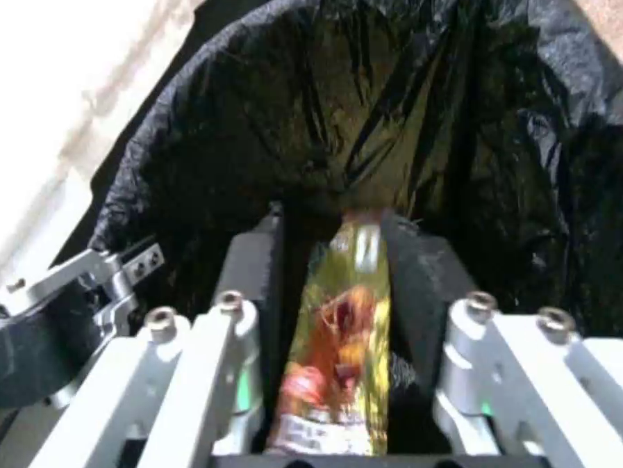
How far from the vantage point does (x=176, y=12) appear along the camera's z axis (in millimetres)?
548

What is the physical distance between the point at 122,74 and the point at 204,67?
0.374 m

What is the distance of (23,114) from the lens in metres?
0.384

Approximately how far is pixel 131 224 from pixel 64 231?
0.332 metres

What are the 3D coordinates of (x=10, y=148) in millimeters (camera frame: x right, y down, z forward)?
(-345, -73, 376)

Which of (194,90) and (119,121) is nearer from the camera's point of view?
(194,90)

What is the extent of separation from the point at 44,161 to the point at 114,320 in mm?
343

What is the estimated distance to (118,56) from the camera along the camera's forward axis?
0.476 metres

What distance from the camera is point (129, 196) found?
193 mm

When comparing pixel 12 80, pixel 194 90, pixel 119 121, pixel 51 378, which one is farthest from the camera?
pixel 119 121

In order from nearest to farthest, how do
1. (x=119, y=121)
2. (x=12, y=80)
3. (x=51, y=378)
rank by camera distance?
1. (x=51, y=378)
2. (x=12, y=80)
3. (x=119, y=121)

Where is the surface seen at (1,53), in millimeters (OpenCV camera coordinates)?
(-347, -152, 370)

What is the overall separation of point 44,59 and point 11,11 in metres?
0.043

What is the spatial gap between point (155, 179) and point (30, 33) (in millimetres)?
340

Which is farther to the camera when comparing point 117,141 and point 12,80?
point 117,141

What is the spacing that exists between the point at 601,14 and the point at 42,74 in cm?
83.5

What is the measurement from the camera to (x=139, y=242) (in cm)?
19.5

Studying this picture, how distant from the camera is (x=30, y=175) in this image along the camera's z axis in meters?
0.394

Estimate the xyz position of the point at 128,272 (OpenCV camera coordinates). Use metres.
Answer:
(-0.100, 0.016, 0.181)

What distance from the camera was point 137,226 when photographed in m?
0.197

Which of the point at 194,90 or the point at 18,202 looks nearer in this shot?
the point at 194,90

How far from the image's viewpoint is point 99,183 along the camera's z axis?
19.36 inches

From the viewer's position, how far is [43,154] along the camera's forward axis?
40.3cm
